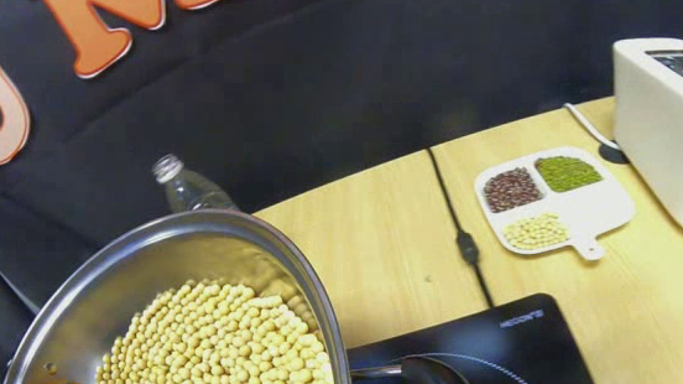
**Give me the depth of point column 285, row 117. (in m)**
Depth: 0.542m.

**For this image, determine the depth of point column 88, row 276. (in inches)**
I'd say 8.2in.

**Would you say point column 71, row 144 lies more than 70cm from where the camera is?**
No

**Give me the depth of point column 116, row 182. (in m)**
0.536m from the camera.

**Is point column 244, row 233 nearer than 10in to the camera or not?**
Yes

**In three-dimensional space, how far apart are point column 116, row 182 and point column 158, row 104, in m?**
Straight line: 0.151m.

